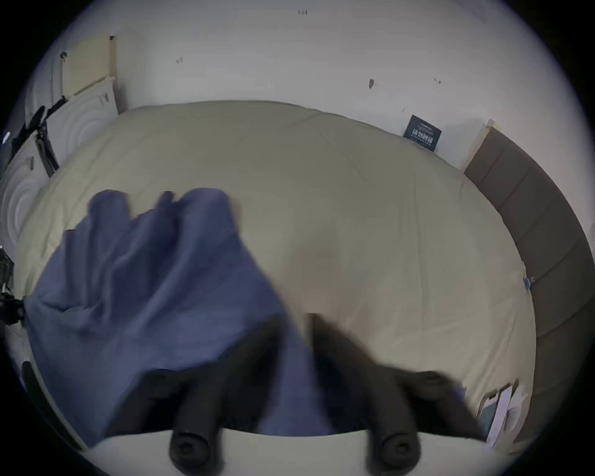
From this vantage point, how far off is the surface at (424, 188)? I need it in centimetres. around 31.6cm
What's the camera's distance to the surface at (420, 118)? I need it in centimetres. around 53.9cm
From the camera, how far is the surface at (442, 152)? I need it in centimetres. around 60.9cm
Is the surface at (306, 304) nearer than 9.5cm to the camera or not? no
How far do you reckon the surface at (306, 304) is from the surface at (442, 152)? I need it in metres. around 0.973m
